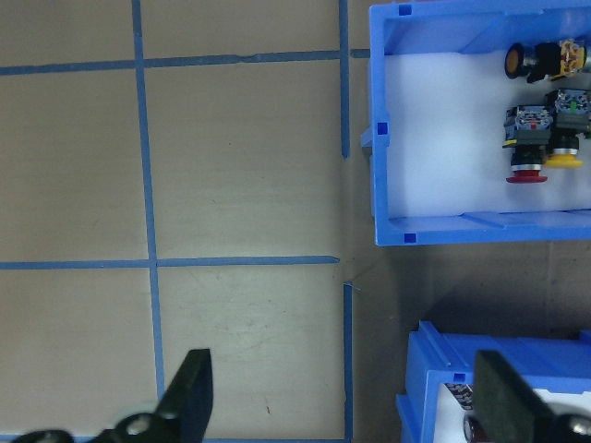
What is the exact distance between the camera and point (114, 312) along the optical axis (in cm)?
53.7

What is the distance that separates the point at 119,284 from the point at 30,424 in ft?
0.762

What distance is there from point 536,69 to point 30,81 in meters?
0.566

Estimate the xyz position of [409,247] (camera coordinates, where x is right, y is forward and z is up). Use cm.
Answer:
(13.0, 50.5, -3.1)

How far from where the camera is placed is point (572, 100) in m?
0.426

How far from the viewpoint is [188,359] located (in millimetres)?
134

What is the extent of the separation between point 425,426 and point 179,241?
33.7cm

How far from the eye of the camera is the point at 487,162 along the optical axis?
1.569 feet

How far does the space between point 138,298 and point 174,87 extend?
261 mm

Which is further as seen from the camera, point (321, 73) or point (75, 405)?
point (75, 405)

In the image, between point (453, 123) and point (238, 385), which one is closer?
point (453, 123)

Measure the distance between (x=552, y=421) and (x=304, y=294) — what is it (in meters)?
0.422

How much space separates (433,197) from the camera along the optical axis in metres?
0.487

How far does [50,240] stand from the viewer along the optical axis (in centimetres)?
53.1

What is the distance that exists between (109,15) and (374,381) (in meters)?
0.539

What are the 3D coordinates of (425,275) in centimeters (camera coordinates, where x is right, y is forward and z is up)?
(14.9, 50.8, -6.4)

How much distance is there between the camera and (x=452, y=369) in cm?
39.0

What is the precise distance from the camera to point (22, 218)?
53.0cm

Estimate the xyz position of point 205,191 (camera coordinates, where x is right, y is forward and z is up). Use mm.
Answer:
(-113, 512, 37)

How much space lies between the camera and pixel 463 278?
0.505m
